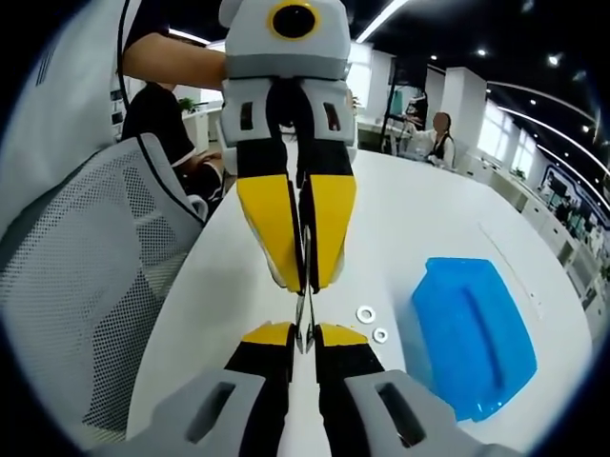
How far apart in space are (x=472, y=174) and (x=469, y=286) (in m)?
3.701

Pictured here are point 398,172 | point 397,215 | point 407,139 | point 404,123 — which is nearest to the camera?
point 397,215

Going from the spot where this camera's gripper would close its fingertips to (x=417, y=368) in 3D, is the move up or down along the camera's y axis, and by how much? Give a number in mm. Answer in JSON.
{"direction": "down", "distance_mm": 63}

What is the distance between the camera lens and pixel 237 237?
253mm

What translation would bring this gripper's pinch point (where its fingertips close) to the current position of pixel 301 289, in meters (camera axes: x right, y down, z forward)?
(-0.006, -0.039, -0.048)

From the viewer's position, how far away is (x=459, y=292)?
0.202m

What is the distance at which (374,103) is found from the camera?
3360 mm

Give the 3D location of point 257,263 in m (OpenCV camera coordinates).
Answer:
(-0.055, 0.034, 0.223)

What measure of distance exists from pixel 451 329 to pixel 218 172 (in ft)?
2.908

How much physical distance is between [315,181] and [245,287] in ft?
0.495

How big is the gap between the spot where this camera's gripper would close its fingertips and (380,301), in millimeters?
103

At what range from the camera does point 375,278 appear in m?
0.221

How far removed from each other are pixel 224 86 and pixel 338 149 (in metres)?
0.084

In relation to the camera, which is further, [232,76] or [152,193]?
[152,193]

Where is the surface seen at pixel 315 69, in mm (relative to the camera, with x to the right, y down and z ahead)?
(6, -103, 96)

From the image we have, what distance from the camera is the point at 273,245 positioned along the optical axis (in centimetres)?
7.6

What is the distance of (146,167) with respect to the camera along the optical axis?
0.180 meters

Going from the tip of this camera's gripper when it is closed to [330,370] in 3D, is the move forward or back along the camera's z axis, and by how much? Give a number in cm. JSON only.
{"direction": "back", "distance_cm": 6.3}

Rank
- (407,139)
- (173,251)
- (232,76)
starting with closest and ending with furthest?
(232,76) → (173,251) → (407,139)

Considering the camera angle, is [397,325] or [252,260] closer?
[397,325]

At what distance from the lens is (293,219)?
0.257 feet

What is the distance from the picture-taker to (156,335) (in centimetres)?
13.1

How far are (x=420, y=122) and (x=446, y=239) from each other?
1.810 m

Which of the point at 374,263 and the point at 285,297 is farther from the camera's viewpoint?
the point at 374,263

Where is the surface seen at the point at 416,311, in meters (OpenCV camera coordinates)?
(0.119, 0.086, 0.185)

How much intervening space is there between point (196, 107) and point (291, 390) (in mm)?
4516

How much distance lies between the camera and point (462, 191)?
1.770ft
